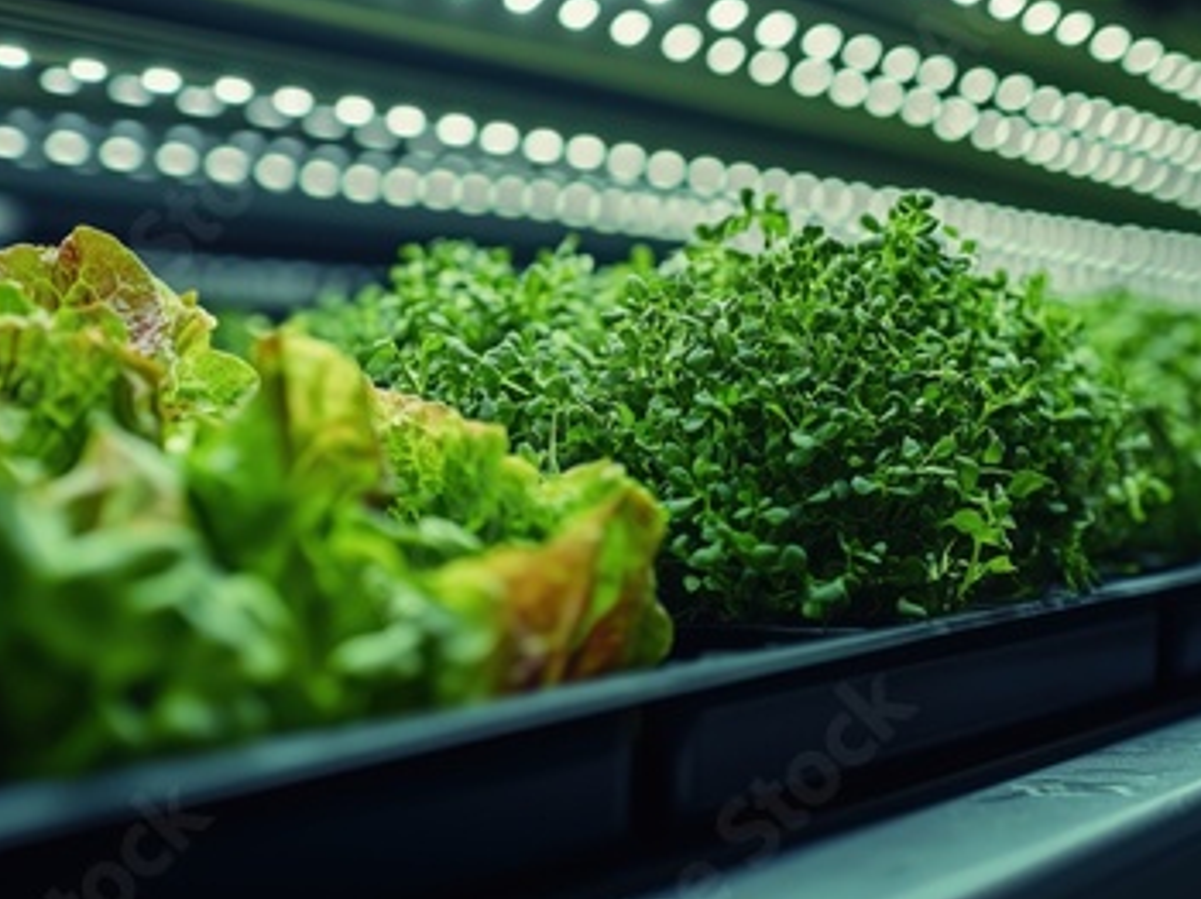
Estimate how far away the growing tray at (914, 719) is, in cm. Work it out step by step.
Opposite edges: (673, 777), (1155, 674)
Real span ~ 34.6 cm
Span in pixels = sqrt((1155 - 673)**2 + (777 - 674)**2) = 493 px
Focal length ~ 1700 px
Distance = focal length * real span / span in pixels = 1700 * 34.6 / 493 = 119.3 cm
